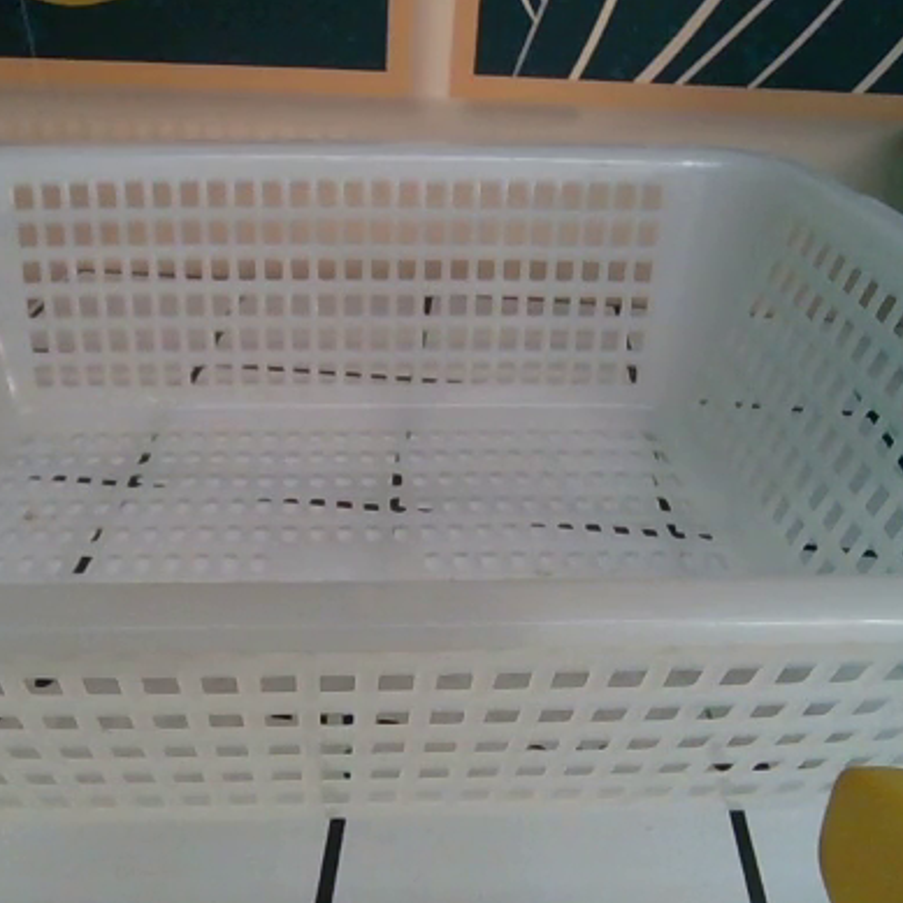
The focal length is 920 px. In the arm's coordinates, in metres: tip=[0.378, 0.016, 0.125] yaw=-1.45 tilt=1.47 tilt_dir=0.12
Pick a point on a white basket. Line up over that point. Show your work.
White basket: at (358, 613)
Spot straight below the gripper: below the picture
Gap right in the picture ≈ -0.001 m
Gap up in the picture ≈ 0.044 m
Picture right, in the arm's axes = (cos(yaw), sin(yaw)) = (cos(-1.45), sin(-1.45)) = (0.121, -0.993)
Picture up, in the arm's axes = (-sin(yaw), cos(yaw)) = (0.993, 0.121)
Move = gap right × picture right + gap up × picture up = -0.001 × (0.121, -0.993) + 0.044 × (0.993, 0.121) = (0.044, 0.006) m
New position = tip + move = (0.378, 0.016) + (0.044, 0.006) = (0.422, 0.022) m
Distance to move = √(0.044² + 0.006²) = 0.044 m
Lined up before the move (within 0.02 m)? 0.044 ≥ 0.02, so no
